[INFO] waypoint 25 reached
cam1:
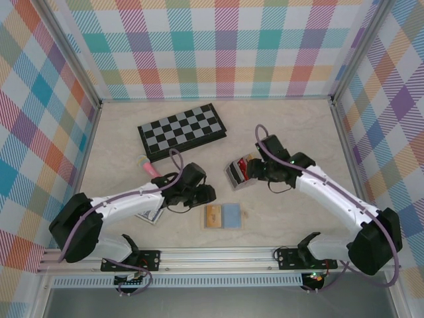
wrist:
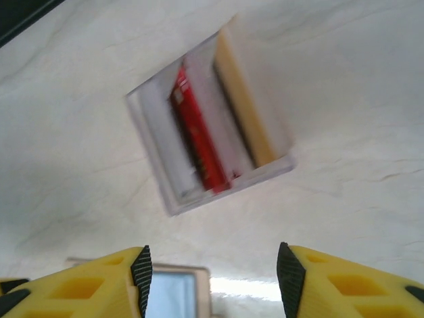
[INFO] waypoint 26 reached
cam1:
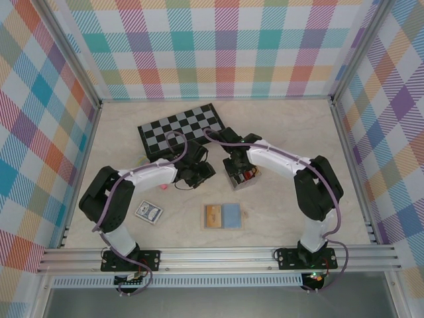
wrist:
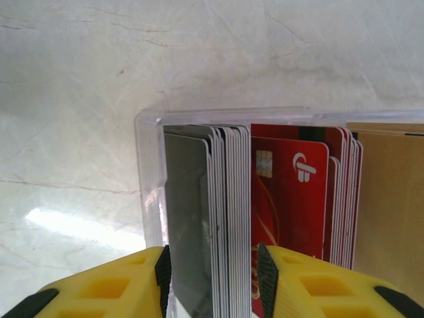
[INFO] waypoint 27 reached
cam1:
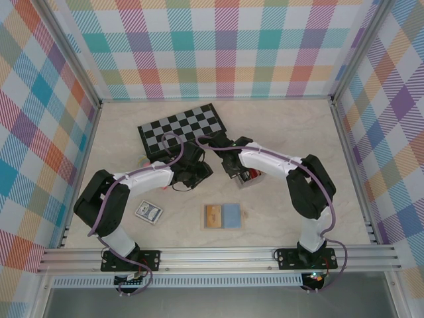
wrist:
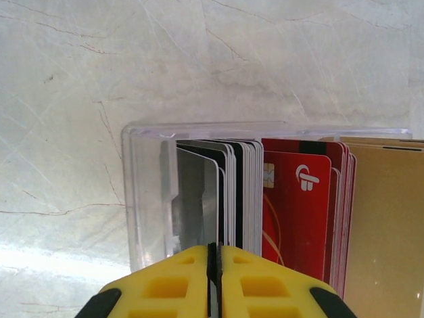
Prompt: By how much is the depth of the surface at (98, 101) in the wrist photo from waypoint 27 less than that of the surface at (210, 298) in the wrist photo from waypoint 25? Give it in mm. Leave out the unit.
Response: 109

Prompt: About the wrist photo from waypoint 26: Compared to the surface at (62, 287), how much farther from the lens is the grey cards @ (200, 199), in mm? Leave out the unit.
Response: 31

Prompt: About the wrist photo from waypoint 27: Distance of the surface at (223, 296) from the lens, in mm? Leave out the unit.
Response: 61

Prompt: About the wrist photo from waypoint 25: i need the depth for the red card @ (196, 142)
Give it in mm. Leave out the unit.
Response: 194

